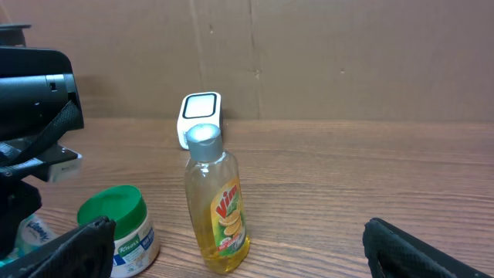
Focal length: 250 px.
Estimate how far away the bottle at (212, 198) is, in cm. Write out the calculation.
Physical size ≈ 5.1 cm
Edges: (187, 202), (241, 194)
Size in the image = sqrt((241 - 187)^2 + (202 - 194)^2) = 55 px
Distance from the camera = focal length * physical size / size in the image = 250 * 5.1 / 55 = 23.2 cm
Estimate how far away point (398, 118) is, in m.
0.553
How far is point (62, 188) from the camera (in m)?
0.454
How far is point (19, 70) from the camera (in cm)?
18.0
